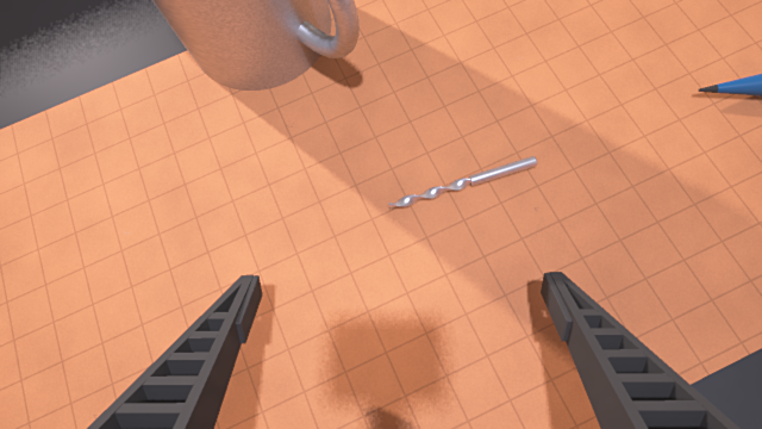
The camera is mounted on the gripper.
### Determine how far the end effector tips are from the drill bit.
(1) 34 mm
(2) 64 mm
2

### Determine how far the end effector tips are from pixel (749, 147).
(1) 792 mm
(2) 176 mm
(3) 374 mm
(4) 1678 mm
2

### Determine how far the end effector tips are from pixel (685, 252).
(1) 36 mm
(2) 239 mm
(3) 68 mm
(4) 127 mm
4

